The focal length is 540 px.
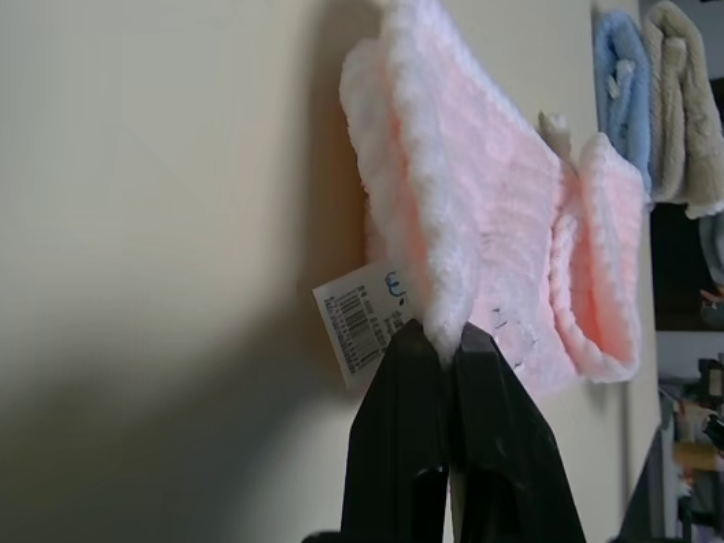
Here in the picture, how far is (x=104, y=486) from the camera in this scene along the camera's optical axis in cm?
9.2

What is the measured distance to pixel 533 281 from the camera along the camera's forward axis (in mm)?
188

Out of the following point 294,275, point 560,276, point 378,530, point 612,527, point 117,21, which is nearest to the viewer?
point 378,530

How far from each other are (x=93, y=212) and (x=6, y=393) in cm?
3.1

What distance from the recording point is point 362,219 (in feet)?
0.517

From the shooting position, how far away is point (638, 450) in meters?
0.615

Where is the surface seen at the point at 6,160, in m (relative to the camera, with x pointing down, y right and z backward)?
(-0.016, -0.053, -0.082)

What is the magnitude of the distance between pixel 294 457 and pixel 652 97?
449mm

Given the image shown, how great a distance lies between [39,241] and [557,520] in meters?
0.086

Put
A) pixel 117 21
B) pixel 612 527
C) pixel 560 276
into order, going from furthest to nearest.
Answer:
pixel 612 527 → pixel 560 276 → pixel 117 21

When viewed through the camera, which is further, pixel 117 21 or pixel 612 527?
pixel 612 527

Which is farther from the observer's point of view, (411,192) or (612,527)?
(612,527)

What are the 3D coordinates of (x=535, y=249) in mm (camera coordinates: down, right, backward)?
(-8, 63, -193)

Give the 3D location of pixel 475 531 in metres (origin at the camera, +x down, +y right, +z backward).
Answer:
(0.040, 0.017, -0.080)

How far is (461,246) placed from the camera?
0.375ft

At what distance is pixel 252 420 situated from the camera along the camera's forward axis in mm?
121

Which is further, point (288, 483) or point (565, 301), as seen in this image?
point (565, 301)

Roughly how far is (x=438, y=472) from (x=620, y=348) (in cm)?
20.0

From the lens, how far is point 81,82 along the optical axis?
0.091m

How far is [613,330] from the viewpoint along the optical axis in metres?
0.246

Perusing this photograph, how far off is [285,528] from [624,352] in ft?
0.600

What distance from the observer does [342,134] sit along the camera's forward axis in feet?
0.495

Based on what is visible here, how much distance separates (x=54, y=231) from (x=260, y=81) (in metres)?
0.059
